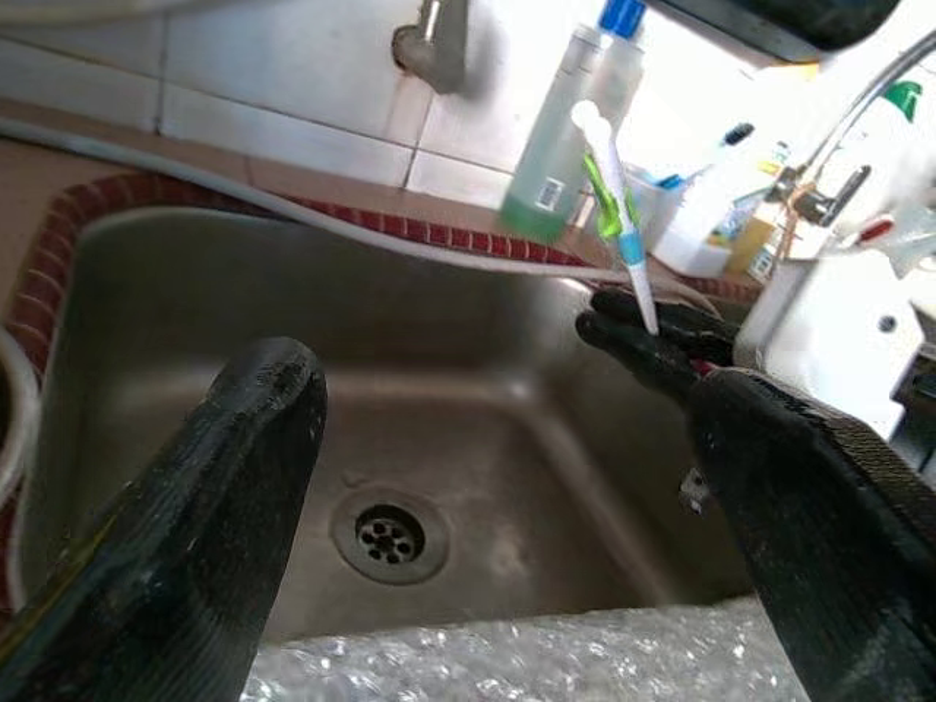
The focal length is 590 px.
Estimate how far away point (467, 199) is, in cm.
54.6
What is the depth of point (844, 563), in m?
0.067
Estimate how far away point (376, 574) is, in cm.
39.3
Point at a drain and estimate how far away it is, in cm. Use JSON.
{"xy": [388, 533], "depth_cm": 42.9}
